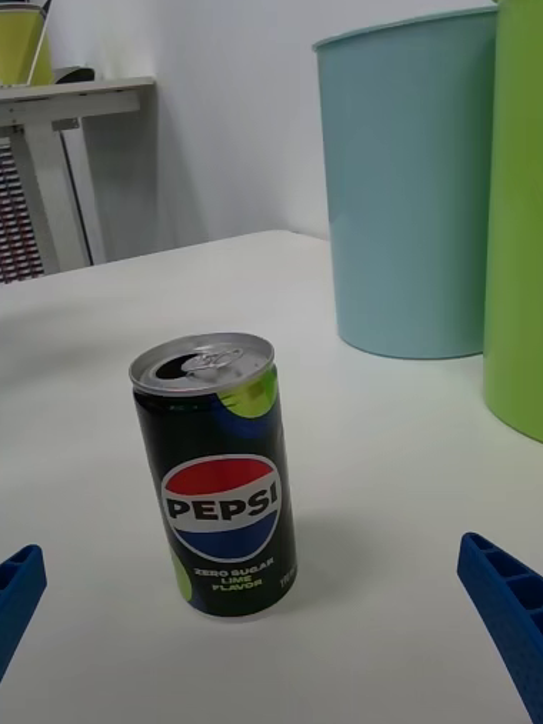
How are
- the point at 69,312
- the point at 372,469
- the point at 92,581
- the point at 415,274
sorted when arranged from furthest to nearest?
1. the point at 69,312
2. the point at 415,274
3. the point at 372,469
4. the point at 92,581

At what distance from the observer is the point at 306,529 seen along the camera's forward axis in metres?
0.26

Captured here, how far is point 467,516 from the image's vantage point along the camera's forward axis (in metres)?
0.26

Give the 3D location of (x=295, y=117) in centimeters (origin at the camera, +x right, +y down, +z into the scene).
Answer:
(3.5, -37.7, 89.2)

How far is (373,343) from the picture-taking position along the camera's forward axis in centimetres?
44.2

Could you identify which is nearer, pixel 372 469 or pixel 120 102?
pixel 372 469

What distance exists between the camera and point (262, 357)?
0.19 meters

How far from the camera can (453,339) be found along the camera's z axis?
41.6 cm

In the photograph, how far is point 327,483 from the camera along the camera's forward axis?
0.29 m

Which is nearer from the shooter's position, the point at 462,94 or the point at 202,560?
the point at 202,560

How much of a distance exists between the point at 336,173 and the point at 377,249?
6.4 cm

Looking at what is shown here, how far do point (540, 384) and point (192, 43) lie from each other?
1.15m

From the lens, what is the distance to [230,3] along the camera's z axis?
38.93 inches

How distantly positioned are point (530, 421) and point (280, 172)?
766mm

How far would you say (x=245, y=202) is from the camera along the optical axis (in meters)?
1.13

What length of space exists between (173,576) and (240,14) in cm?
99.2

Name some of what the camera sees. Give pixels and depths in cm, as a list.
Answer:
- Pepsi can (215, 476): 18.8 cm
- yellow cup (15, 39): 159.5 cm

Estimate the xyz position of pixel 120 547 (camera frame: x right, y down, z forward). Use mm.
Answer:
(-72, 89, 260)
